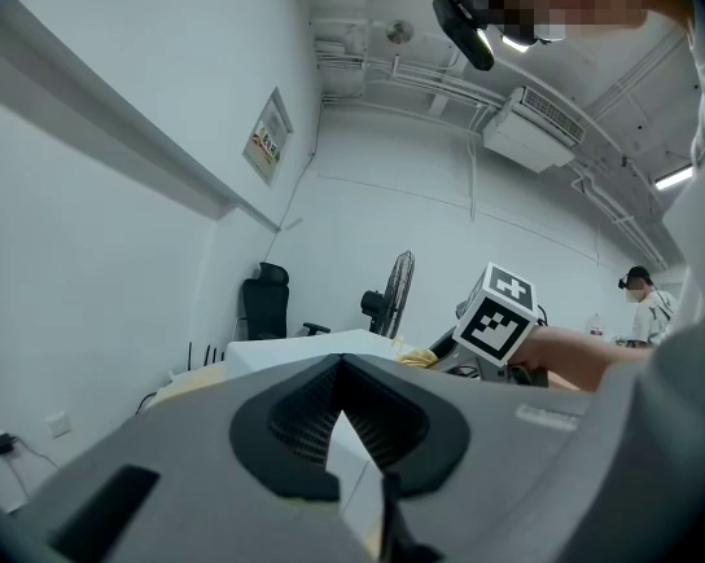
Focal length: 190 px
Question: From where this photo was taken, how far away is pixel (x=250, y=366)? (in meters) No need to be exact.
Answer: 0.24 meters

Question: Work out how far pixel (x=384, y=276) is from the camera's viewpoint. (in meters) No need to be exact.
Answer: 1.70 meters

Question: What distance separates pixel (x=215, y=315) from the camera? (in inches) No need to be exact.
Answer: 41 inches

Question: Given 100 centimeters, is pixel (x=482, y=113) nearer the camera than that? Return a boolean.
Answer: false

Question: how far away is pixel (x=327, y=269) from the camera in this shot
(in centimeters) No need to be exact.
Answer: 168 centimeters

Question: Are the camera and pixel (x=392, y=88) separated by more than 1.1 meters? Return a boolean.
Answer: true

